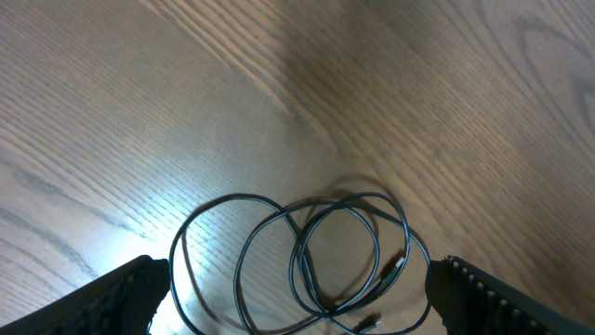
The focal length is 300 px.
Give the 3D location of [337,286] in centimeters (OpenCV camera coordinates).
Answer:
(4.3, 13.2, 33.8)

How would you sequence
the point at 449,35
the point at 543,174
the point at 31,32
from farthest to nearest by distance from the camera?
1. the point at 543,174
2. the point at 449,35
3. the point at 31,32

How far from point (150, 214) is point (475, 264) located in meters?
0.38

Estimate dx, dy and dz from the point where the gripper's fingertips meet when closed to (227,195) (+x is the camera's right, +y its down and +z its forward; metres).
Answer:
(-0.073, -0.005, 0.215)

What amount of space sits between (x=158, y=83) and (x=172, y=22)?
0.06 metres

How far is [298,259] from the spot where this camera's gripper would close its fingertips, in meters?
0.24

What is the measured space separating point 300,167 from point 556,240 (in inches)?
13.65

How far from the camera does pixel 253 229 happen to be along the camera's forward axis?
0.32 metres

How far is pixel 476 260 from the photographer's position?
14.40 inches

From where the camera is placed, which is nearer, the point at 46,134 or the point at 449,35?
the point at 46,134

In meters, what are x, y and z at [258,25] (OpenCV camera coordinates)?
(-0.041, -0.144, 0.304)

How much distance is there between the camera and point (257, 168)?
31.4 centimetres

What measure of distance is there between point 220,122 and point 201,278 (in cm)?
16.3

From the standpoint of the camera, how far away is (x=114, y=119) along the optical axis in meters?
0.29

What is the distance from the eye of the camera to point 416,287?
0.35 metres

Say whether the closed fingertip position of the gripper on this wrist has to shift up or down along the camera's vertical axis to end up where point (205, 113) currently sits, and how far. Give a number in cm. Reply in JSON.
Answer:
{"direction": "up", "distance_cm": 8.8}

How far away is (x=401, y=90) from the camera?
1.095 ft

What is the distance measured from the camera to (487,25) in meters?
0.34

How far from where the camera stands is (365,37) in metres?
0.32

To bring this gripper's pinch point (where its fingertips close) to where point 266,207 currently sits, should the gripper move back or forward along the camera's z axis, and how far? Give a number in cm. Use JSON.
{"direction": "forward", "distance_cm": 22.3}

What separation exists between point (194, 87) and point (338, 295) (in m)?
0.27

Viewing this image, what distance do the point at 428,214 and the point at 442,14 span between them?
22.7 centimetres

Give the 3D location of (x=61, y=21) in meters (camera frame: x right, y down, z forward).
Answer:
(-0.219, -0.135, 0.275)

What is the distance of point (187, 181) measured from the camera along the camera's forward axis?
303mm

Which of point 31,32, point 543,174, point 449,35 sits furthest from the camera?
point 543,174

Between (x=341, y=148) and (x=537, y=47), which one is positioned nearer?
(x=341, y=148)
